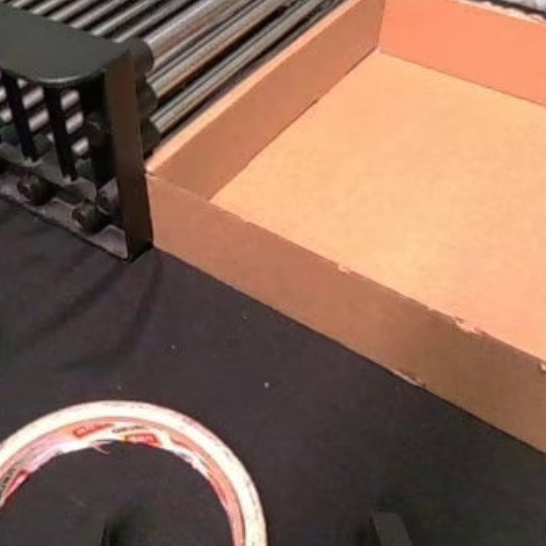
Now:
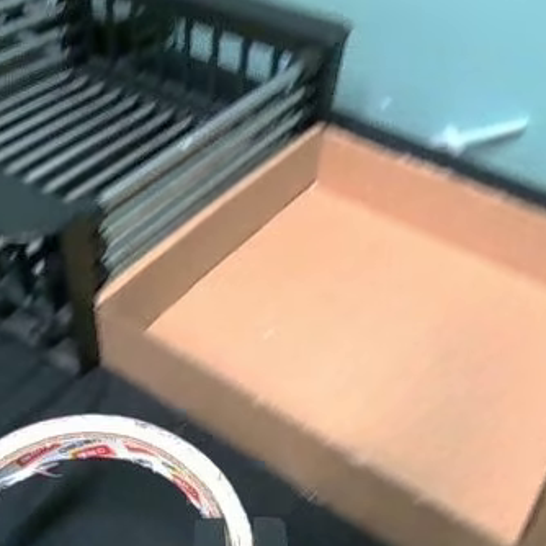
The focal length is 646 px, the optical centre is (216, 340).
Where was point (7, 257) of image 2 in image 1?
[40, 133]
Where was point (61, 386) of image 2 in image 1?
[110, 274]
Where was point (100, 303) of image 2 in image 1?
[152, 169]
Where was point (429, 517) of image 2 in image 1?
out of view
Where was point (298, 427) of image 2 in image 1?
[390, 294]
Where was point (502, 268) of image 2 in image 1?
out of view
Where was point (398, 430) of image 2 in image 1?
[497, 304]
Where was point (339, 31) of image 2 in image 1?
out of view
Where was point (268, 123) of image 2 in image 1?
out of view
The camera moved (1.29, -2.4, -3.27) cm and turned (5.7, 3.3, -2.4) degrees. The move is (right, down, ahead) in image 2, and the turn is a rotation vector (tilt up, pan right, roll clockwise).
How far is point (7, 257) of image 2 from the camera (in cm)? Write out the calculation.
Match in image 1: (40, 133)
Lens distortion: small
Corrected for the turn = (40, 133) rotated by (-5.7, -3.3, 2.4) degrees = (12, 191)
Shift in y = 191 - 257 = -66 px
Pixels from centre = 191 - 340 = -149 px
Depth = (focal length * move down - pixels from centre * move ahead) / shift = (646 * (-2.4) - (-149) * (-3.27)) / (-66) = (-1550.4 - 487.23) / (-66) = -2037.63 / (-66) = 30.9 cm
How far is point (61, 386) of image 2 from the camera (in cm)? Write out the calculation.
Match in image 1: (110, 274)
Lens distortion: small
Corrected for the turn = (110, 274) rotated by (-5.7, -3.3, 2.4) degrees = (74, 333)
Shift in y = 333 - 386 = -53 px
Pixels from centre = 333 - 340 = -7 px
Depth = (focal length * move down - pixels from centre * move ahead) / shift = (646 * (-2.4) - (-7) * (-3.27)) / (-53) = (-1550.4 - 22.89) / (-53) = -1573.29 / (-53) = 29.7 cm
